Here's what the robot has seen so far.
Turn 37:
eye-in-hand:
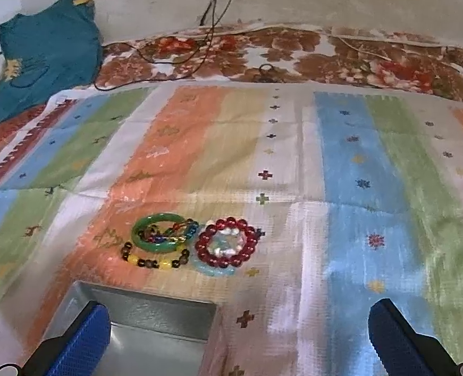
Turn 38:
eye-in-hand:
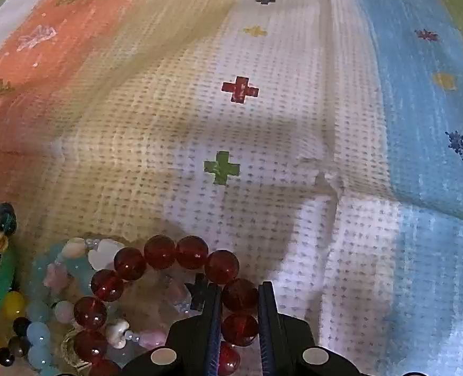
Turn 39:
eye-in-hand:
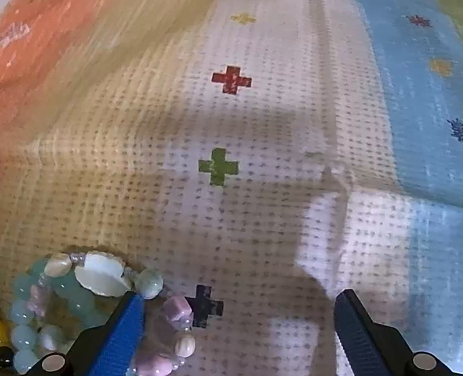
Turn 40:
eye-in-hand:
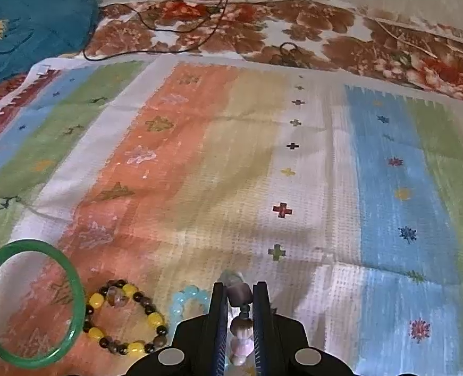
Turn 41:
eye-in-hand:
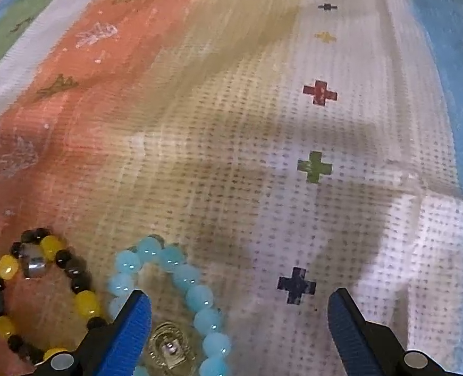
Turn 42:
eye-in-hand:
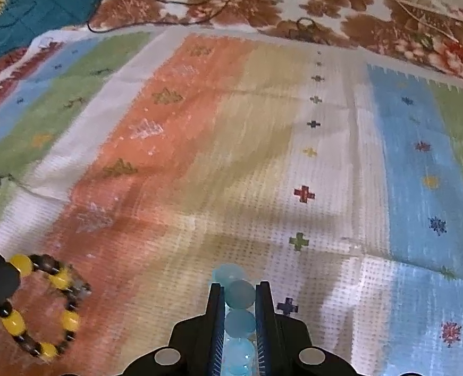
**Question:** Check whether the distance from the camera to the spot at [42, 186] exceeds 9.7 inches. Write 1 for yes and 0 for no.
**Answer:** 1

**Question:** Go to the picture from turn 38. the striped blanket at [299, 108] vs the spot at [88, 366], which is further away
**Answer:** The farther one is the striped blanket at [299, 108].

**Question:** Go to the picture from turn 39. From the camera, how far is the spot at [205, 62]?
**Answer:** The camera is 6.7 inches from the spot at [205, 62].

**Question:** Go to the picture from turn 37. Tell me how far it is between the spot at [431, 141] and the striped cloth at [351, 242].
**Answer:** Around 12.9 inches.

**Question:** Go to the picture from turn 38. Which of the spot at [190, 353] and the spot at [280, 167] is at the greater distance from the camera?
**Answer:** The spot at [280, 167] is the farther one.

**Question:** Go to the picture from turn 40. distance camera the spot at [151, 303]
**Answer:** It's roughly 10.6 inches from the lens.

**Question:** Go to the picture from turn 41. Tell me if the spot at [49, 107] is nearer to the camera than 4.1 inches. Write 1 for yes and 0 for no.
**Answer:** 0

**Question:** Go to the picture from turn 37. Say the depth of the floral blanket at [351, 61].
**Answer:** 31.4 inches from the camera.

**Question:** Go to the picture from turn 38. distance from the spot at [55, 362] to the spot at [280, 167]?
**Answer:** About 5.4 inches, straight-line.

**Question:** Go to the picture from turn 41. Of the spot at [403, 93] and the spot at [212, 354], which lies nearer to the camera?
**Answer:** The spot at [212, 354] is closer.

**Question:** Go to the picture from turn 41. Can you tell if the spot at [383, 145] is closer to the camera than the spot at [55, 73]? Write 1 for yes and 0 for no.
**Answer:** 1

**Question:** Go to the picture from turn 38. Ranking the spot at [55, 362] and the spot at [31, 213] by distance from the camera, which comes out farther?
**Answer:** The spot at [31, 213] is further away.

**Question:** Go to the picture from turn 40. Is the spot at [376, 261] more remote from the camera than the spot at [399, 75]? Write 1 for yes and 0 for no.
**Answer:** 0

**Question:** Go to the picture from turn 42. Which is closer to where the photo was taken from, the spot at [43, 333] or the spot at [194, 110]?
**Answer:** The spot at [43, 333] is the nearer one.

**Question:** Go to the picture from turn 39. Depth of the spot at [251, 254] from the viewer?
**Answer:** Estimated at 4.8 inches.

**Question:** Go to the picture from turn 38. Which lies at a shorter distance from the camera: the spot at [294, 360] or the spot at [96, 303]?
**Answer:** It looks like the spot at [294, 360] is nearer.

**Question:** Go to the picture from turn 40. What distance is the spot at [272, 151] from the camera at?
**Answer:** I'd say 16.1 inches.

